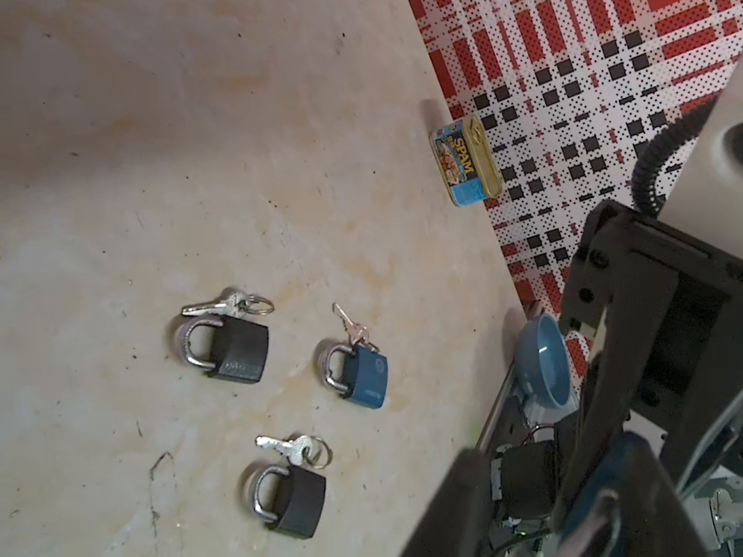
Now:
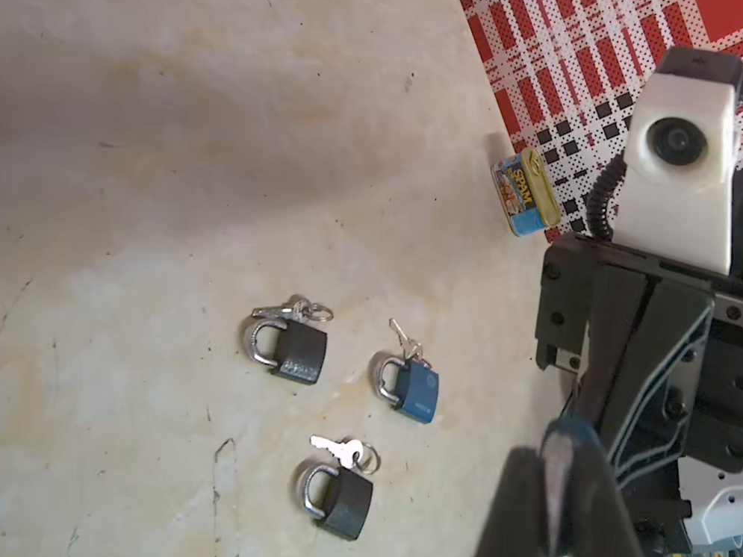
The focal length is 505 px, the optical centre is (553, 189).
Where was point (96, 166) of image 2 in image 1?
out of view
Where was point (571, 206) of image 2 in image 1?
[510, 173]
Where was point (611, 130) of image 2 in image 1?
[551, 97]
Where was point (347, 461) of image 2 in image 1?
[297, 458]
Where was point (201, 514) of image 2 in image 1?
[140, 538]
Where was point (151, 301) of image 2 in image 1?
[60, 309]
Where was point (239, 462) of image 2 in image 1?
[178, 476]
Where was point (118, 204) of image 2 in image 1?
[6, 197]
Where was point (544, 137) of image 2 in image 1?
[482, 102]
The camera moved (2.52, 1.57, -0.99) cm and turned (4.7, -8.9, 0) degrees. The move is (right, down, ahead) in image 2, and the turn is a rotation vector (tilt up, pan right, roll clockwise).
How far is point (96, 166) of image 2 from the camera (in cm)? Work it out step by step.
Match in image 1: out of view, so can't triangulate
Estimated depth ~ 26.0 cm
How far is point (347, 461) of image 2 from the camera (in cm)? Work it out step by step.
Match in image 1: (297, 458)
Lens distortion: small, but non-square pixels can throw off triangulation
Estimated depth ~ 33.5 cm
